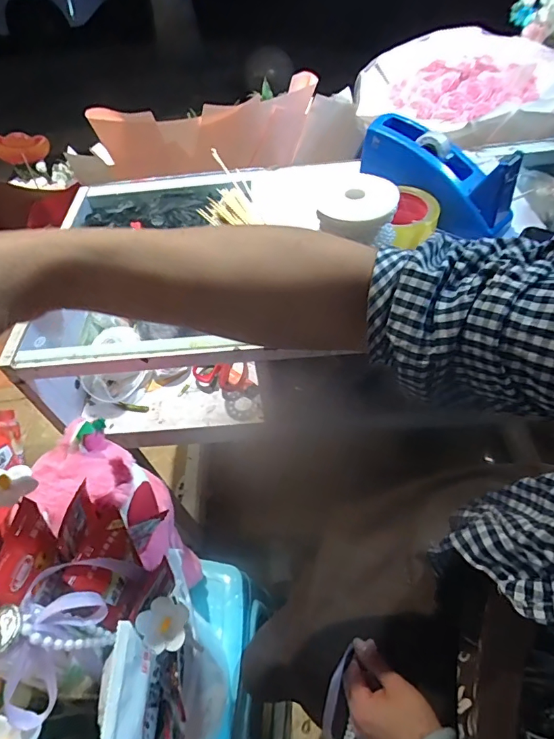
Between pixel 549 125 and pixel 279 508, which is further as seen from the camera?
pixel 279 508

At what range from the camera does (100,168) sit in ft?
3.869

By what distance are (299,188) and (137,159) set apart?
0.395 m

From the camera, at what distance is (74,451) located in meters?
0.395

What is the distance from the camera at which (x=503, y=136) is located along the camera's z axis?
86.6cm

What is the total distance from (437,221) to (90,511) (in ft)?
1.669

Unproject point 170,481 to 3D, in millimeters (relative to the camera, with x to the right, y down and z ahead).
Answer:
(-301, 315, 1220)

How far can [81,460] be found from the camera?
394 mm

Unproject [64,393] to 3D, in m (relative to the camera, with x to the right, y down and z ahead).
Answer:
(-0.320, 0.036, 0.654)

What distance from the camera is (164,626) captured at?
325 mm

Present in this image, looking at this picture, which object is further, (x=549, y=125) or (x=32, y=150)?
(x=32, y=150)

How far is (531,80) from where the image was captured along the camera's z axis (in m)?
0.910

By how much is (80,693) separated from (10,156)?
133.0 centimetres

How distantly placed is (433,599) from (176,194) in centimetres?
70.3

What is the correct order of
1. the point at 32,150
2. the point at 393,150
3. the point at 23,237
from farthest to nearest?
the point at 32,150 > the point at 393,150 > the point at 23,237

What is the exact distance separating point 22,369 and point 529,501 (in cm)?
52.6

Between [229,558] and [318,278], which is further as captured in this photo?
[229,558]

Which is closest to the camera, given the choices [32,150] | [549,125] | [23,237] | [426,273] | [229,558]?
[23,237]

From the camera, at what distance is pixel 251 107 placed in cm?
83.0

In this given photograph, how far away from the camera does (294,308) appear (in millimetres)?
269

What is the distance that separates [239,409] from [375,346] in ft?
1.269

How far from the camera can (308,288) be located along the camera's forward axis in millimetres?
259

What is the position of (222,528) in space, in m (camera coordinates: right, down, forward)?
(-0.140, 0.408, 1.116)
